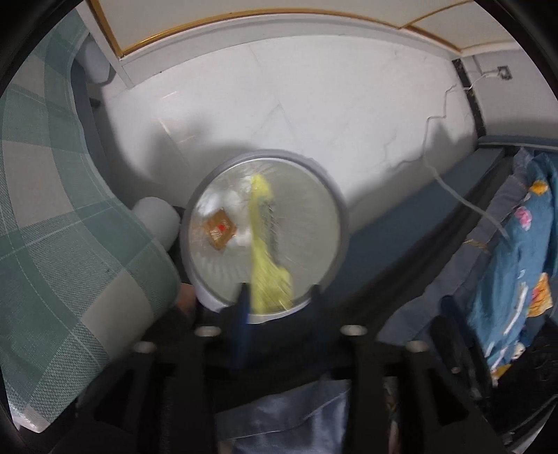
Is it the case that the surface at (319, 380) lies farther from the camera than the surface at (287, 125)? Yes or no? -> no
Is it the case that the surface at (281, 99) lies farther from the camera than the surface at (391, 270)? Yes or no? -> yes
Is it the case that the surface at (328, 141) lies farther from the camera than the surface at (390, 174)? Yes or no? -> no
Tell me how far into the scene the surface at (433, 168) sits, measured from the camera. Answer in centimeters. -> about 62.4 cm
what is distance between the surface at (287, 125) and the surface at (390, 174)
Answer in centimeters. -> about 33.9 cm
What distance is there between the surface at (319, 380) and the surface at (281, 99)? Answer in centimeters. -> about 53.1 cm
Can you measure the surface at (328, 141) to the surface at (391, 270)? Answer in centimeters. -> about 33.4 cm
